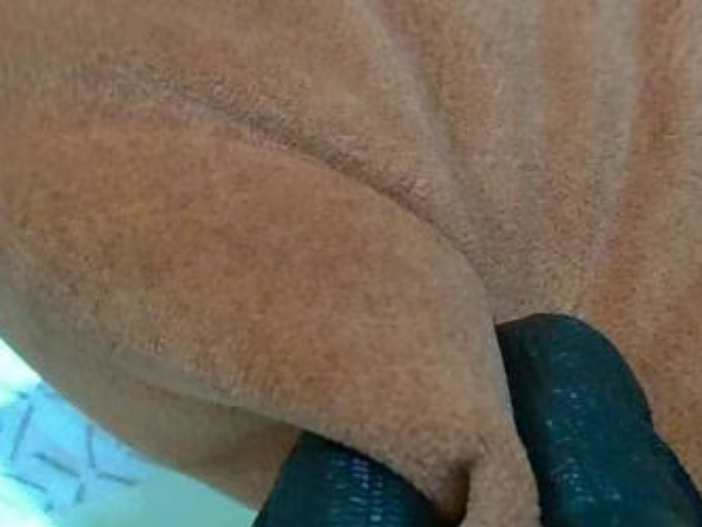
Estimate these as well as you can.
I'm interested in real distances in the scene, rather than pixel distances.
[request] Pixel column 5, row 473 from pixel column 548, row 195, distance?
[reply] 41.9 centimeters
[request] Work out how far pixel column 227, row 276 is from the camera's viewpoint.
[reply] 7.4 centimeters
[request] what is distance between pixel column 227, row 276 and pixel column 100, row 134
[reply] 2.4 centimeters
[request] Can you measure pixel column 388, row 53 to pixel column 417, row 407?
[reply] 5.0 centimeters
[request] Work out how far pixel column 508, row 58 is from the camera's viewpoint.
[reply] 10.6 centimeters
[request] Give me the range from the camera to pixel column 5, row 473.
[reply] 44.8 centimeters
